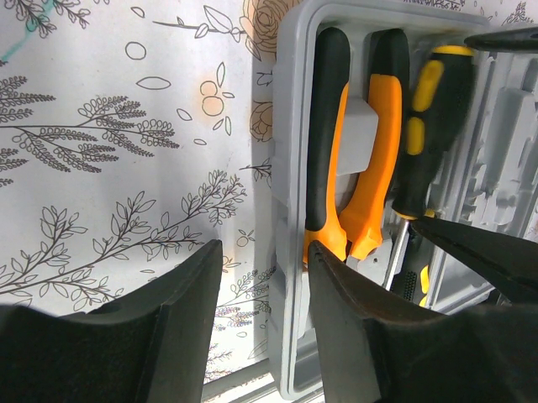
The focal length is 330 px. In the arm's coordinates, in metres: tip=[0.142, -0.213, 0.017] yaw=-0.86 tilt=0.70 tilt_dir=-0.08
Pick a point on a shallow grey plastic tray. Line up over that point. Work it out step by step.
Shallow grey plastic tray: pixel (287, 344)
Where the gripper would land: (250, 236)
Error right in the image ≈ 0.008 m
Error up in the image ≈ -0.054 m
Image right, in the arm's axes = (cos(yaw), sin(yaw)) = (cos(-0.86), sin(-0.86)) = (0.652, -0.758)
Image up, in the arm's axes = (-sin(yaw), cos(yaw)) = (0.758, 0.652)
Move = error right × image right + error up × image up = 0.008 × (0.652, -0.758) + (-0.054) × (0.758, 0.652) = (-0.036, -0.041) m
Goal = tip + move = (0.142, -0.213) + (-0.036, -0.041) = (0.106, -0.254) m
Length of the move = √((-0.036)² + (-0.041)²) = 0.055 m
Lined up already (within 0.02 m)? 0.055 ≥ 0.02, so no
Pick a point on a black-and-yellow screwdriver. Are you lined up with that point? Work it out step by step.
Black-and-yellow screwdriver: pixel (443, 92)
Where the gripper would land: (250, 236)
Error right in the image ≈ 0.085 m
Error up in the image ≈ 0.065 m
Image right, in the arm's axes = (cos(yaw), sin(yaw)) = (cos(-0.86), sin(-0.86)) = (0.652, -0.758)
Image up, in the arm's axes = (-sin(yaw), cos(yaw)) = (0.758, 0.652)
Move = error right × image right + error up × image up = 0.085 × (0.652, -0.758) + 0.065 × (0.758, 0.652) = (0.105, -0.022) m
Goal = tip + move = (0.142, -0.213) + (0.105, -0.022) = (0.247, -0.235) m
Length of the move = √(0.105² + (-0.022)²) = 0.107 m
Lined up (within 0.02 m)? 0.107 ≥ 0.02, so no
